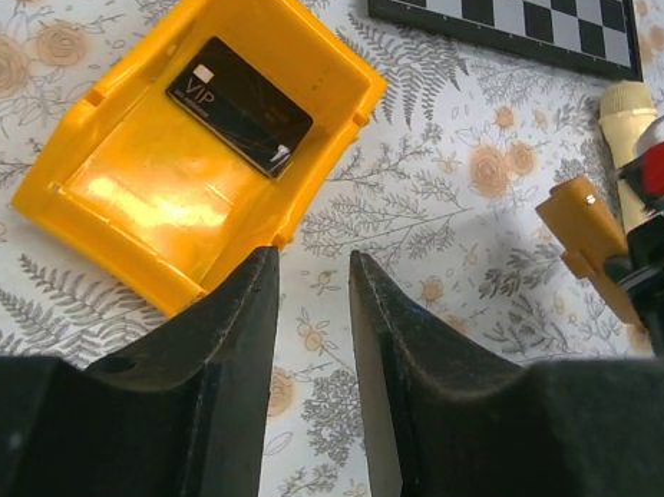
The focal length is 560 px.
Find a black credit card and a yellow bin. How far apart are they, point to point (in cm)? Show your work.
Black credit card: pixel (240, 106), depth ≈ 37.2 cm
Yellow bin: pixel (144, 191), depth ≈ 34.0 cm
Difference in the image plane ≈ 7.8 cm
Depth difference = 37.2 − 34.0 = 3.2 cm
Total distance = √(difference in the image plane² + depth difference²) = √(7.8² + 3.2²) = 8.4 cm
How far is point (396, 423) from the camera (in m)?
0.068
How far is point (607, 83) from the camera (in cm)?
56.4
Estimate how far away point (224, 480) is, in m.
0.070
